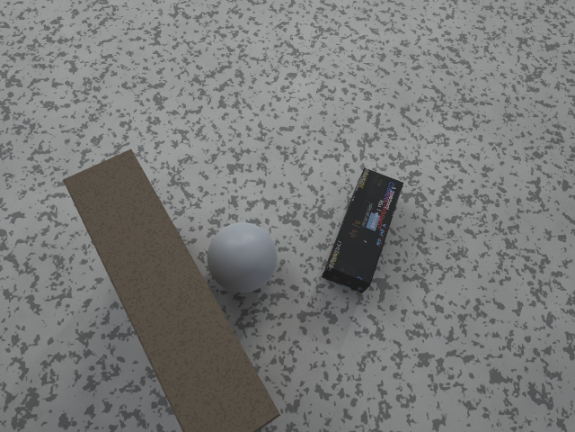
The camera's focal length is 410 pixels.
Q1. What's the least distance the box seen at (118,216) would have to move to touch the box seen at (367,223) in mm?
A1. 68

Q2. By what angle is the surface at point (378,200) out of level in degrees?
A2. 0

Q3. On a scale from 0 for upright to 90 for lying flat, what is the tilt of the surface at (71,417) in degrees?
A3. 90

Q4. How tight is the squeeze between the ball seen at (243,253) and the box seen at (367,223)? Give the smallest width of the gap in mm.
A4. 31

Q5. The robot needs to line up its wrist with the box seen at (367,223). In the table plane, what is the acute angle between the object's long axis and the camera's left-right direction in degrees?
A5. 68

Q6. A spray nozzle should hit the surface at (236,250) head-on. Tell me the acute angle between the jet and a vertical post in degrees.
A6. 10

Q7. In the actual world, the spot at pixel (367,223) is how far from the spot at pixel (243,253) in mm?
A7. 85

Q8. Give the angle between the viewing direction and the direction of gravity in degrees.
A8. 24

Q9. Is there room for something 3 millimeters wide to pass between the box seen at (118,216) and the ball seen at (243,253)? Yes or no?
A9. Yes

